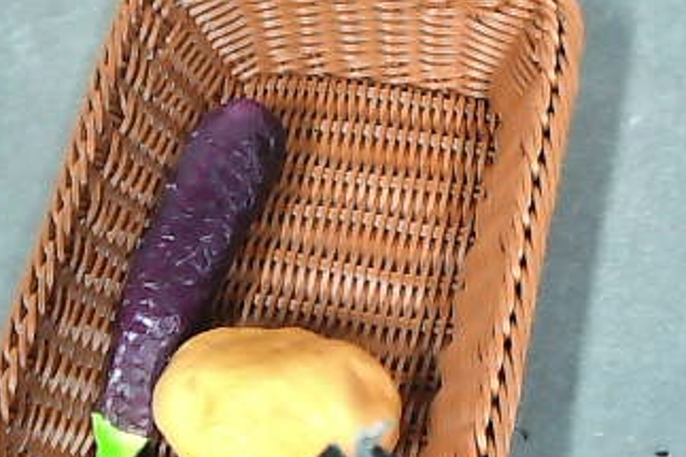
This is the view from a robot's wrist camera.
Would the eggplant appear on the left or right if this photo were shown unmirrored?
left

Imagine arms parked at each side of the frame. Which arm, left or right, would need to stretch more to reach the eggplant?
right

